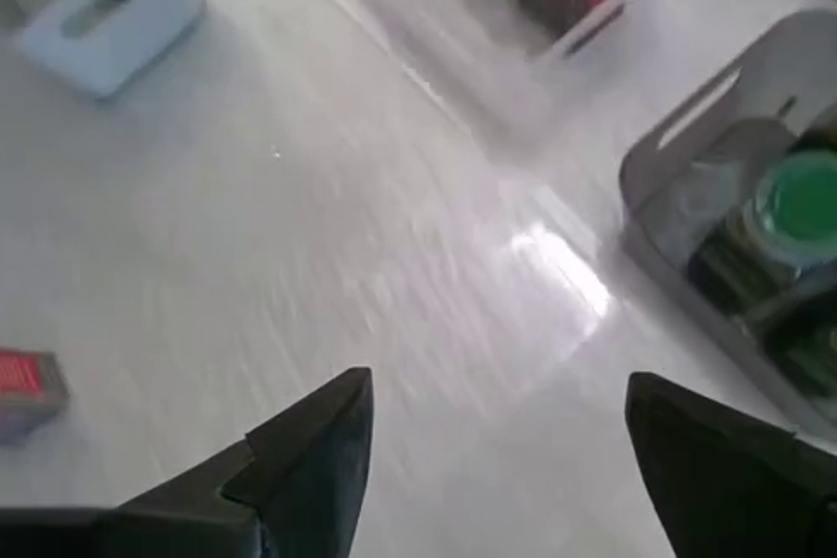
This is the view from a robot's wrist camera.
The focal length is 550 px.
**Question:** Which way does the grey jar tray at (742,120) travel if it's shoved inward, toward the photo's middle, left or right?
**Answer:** Left.

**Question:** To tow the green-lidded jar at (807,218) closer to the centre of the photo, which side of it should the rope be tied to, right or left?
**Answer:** Left.

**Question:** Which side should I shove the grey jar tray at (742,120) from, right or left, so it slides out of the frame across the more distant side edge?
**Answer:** Right.

